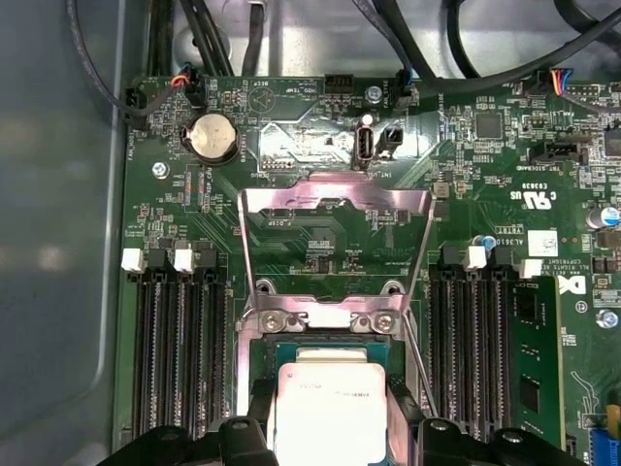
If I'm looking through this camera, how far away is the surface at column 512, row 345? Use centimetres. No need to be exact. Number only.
16
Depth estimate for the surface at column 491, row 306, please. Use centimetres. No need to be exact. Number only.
16
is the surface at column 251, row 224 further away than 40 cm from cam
no
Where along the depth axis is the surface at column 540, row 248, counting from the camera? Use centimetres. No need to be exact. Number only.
17
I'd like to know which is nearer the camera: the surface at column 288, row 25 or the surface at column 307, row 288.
surface at column 307, row 288
